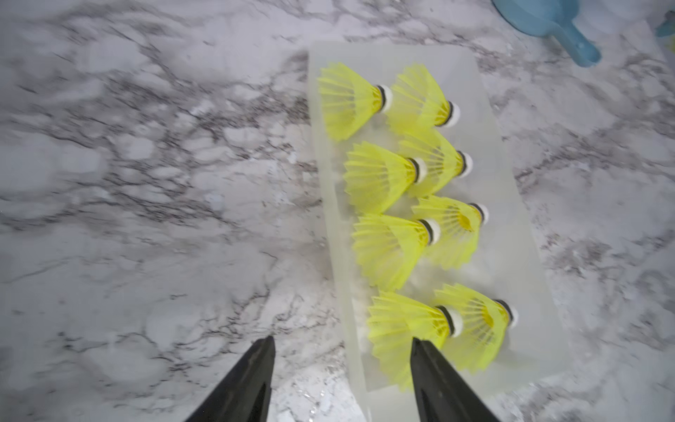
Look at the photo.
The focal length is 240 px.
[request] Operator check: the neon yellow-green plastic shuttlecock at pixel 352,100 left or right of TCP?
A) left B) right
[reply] B)
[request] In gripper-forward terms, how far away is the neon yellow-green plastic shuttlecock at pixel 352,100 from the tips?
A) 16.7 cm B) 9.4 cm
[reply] A)
